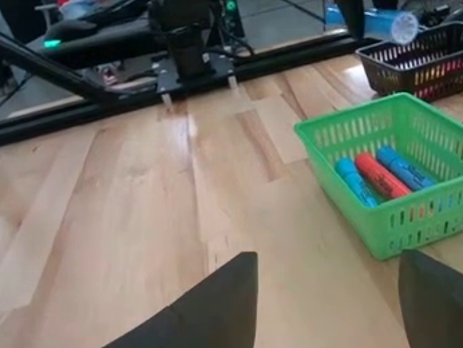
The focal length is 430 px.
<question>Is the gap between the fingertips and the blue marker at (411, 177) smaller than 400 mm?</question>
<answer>yes</answer>
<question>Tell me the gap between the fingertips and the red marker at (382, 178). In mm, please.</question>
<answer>around 262 mm</answer>
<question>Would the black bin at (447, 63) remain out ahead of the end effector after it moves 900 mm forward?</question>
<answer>no</answer>
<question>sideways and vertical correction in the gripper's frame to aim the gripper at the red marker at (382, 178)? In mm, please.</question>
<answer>right: 65 mm, down: 59 mm</answer>
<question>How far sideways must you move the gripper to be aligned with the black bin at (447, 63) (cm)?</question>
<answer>right: 16.6 cm</answer>
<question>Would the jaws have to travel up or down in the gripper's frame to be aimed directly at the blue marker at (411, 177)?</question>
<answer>down</answer>
